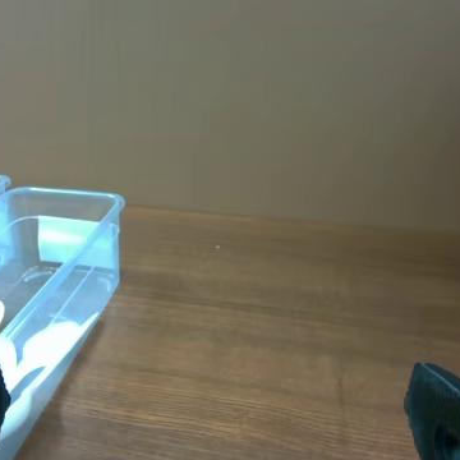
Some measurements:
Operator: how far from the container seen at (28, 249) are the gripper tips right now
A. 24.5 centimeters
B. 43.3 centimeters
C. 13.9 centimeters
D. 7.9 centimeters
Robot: B.
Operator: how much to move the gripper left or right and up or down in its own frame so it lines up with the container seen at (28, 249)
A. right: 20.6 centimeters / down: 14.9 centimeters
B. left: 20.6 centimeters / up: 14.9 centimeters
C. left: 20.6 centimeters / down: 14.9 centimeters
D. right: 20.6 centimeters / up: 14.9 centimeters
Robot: C.
